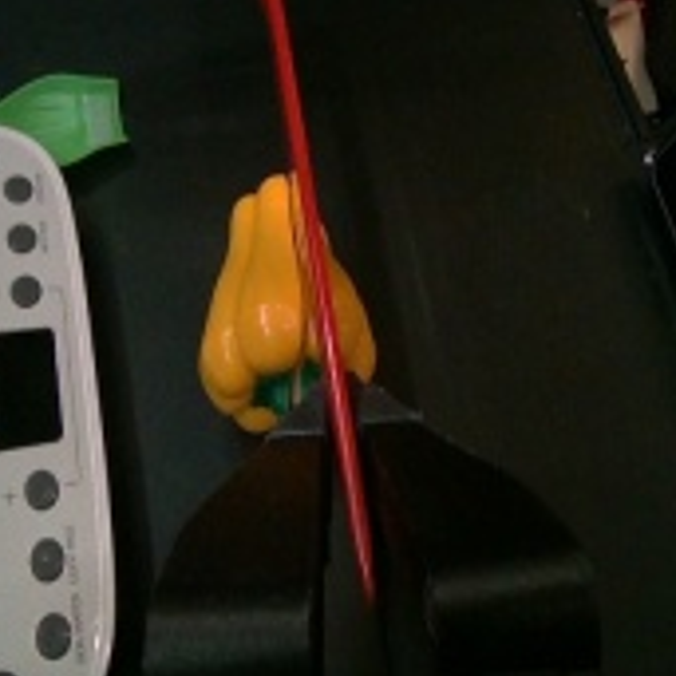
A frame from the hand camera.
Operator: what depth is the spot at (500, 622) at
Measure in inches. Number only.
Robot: 2.9
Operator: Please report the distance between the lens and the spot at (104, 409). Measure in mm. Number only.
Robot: 200
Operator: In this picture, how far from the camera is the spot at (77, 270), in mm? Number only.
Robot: 191
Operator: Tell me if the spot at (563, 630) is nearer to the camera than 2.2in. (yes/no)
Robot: no
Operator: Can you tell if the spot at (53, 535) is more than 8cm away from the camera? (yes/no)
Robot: yes
